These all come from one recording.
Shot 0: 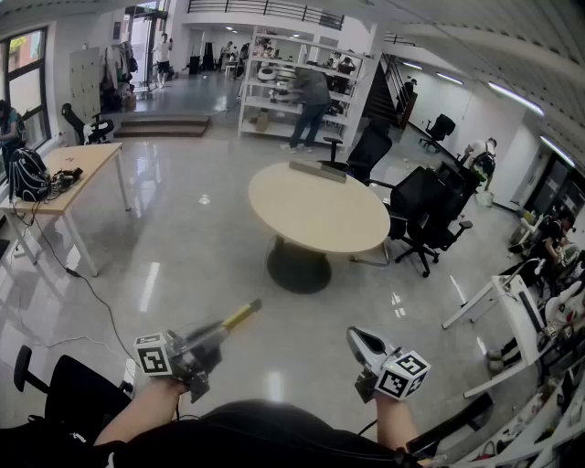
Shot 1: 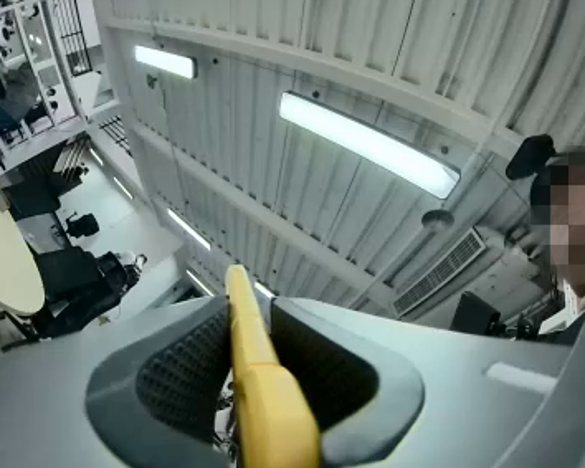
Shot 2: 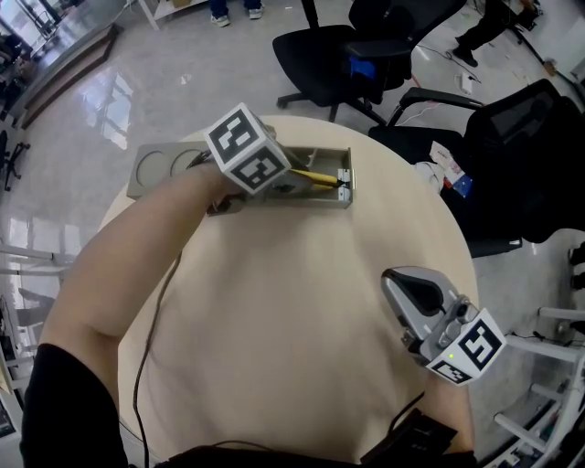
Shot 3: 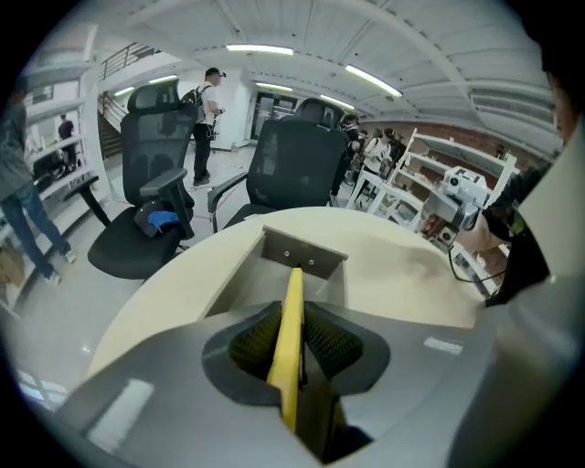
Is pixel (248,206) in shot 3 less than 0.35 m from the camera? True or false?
false
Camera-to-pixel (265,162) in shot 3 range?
The camera is 0.72 m from pixel (265,162) in shot 3.
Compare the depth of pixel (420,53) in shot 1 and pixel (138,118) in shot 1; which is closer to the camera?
Pretty sure it's pixel (420,53) in shot 1.
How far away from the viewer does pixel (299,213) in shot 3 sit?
Close to 0.34 m.
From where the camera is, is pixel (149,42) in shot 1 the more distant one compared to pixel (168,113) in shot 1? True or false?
false
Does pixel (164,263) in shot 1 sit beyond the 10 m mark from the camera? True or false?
false
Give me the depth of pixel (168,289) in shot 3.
It's about 0.13 m away.
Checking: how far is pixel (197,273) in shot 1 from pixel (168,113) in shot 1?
4.69 m
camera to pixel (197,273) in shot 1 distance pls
Pixel (197,273) in shot 1 sits about 6.69 m away.
